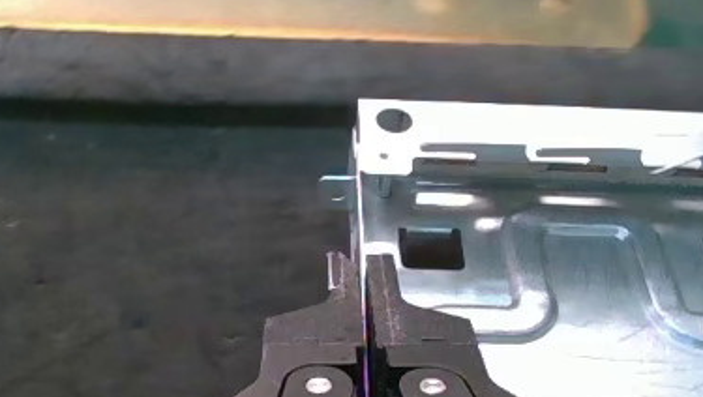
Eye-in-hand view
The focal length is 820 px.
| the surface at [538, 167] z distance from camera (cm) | 18.6 |
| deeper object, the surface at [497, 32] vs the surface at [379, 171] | surface at [497, 32] |
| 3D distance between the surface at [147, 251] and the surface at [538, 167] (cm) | 9.1 |
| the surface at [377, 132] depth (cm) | 18.1 |
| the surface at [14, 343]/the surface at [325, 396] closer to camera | surface at [325, 396] |
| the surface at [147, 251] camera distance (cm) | 18.8 |
